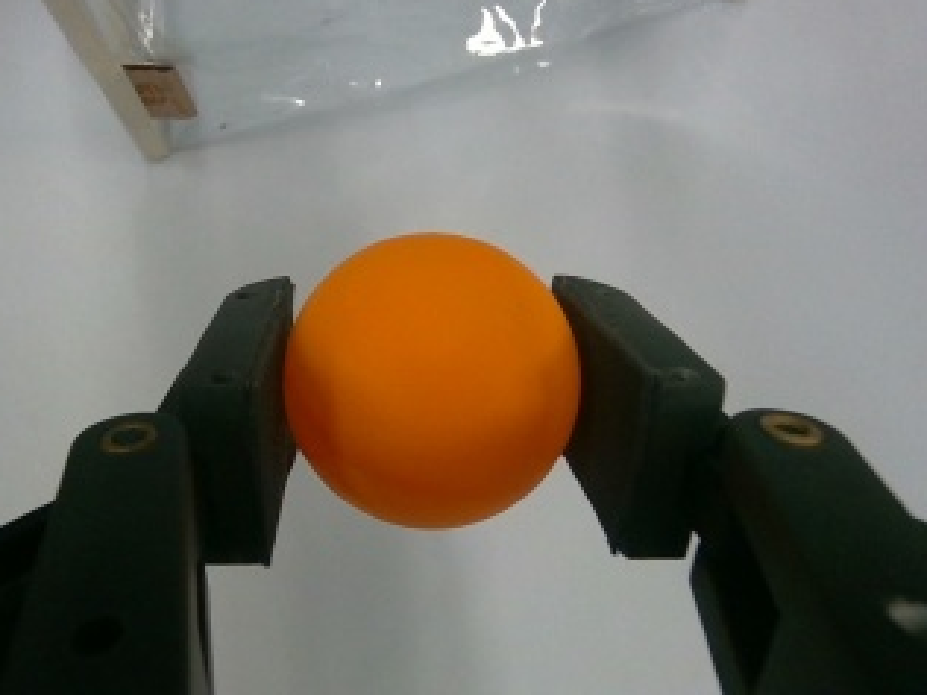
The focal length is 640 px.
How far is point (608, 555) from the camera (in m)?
0.24
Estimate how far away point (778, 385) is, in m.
0.24
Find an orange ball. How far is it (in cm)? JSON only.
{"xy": [432, 376], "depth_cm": 8.4}
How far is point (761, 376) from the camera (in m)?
0.24
